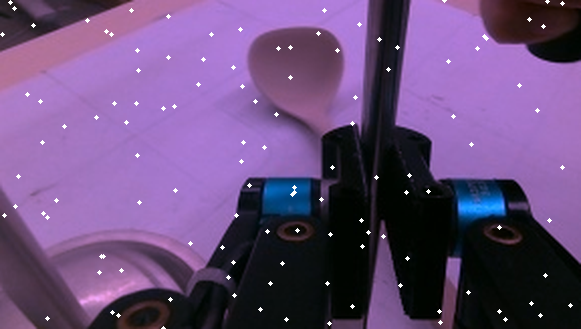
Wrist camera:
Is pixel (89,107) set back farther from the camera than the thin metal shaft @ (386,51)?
Yes.
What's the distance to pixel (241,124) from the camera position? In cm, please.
36.8 centimetres.
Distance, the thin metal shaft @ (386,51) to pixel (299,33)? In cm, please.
29.3 centimetres.
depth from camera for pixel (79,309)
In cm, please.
21.4 centimetres.
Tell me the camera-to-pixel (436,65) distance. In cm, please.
43.4 centimetres.
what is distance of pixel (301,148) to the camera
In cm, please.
35.0 centimetres.
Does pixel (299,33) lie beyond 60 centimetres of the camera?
No.
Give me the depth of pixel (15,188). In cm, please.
31.9 centimetres.
